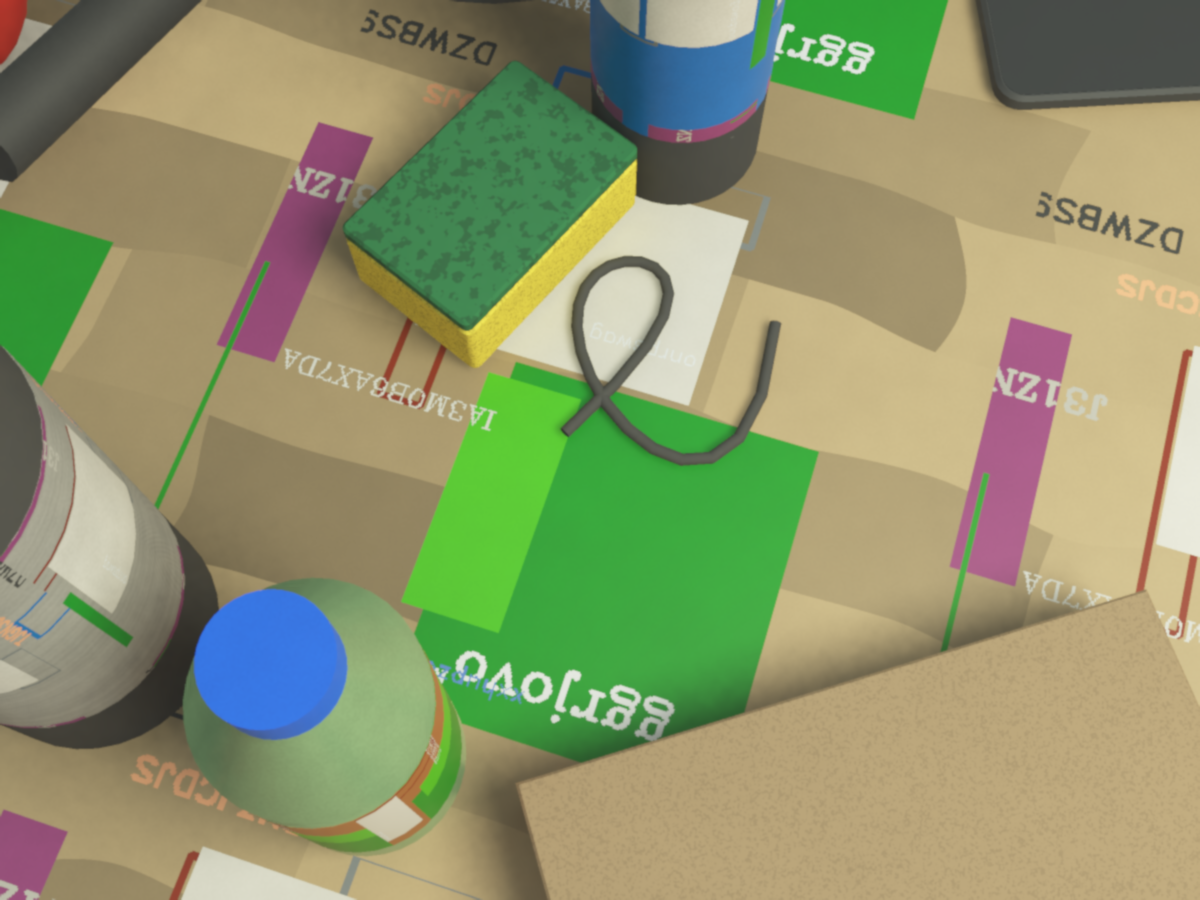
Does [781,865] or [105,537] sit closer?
[105,537]

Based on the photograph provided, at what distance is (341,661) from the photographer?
303mm

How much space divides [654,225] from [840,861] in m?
0.225

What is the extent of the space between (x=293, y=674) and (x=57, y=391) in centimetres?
22.2

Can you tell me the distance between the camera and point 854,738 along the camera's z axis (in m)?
0.397

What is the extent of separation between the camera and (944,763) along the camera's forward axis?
39.4 cm

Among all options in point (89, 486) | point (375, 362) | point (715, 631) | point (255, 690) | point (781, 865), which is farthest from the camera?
point (375, 362)

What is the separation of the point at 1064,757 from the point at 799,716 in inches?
2.93

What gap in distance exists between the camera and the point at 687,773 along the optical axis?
0.394 meters

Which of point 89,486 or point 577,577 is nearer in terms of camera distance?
point 89,486

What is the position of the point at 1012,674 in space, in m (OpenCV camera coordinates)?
(0.118, 0.064, 0.403)

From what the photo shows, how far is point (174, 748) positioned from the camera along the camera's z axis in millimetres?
431

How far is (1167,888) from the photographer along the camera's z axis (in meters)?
0.383

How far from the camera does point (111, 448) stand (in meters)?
0.465

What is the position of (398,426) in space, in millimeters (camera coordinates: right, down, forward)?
(-67, -8, 468)

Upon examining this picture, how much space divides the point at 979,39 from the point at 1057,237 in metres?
0.085

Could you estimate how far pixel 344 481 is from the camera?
18.16 inches
